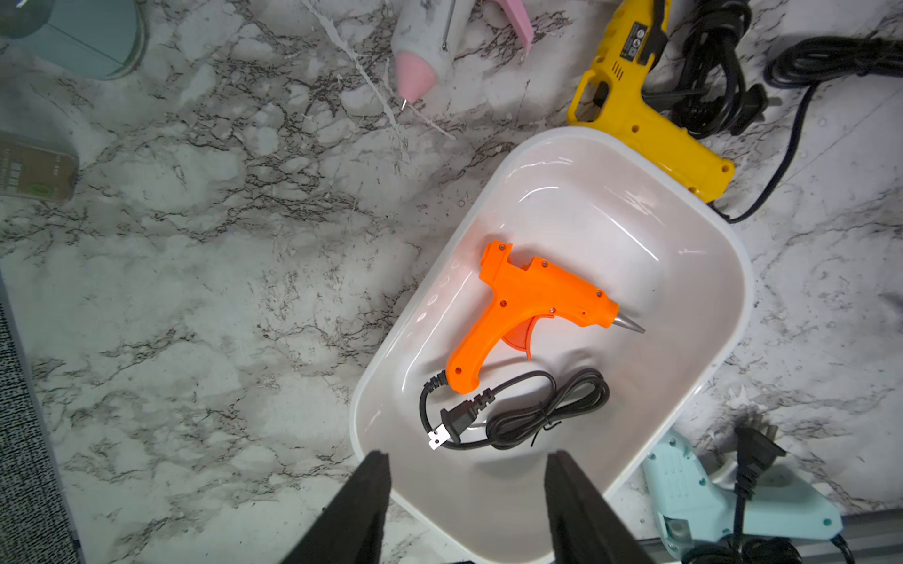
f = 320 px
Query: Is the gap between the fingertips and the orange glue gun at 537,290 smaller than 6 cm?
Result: no
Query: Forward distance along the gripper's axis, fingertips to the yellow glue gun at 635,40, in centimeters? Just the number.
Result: 16.8
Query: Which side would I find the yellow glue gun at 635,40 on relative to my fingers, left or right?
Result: right
